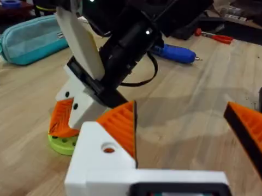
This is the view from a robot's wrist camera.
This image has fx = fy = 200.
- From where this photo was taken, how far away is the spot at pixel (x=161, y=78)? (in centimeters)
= 55.7
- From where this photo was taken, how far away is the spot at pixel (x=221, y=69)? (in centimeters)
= 62.5
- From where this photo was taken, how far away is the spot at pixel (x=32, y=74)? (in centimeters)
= 52.2
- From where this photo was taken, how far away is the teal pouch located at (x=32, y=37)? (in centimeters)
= 56.5
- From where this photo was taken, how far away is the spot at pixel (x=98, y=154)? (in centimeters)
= 11.1
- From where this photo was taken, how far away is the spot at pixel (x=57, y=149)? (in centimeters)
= 32.9
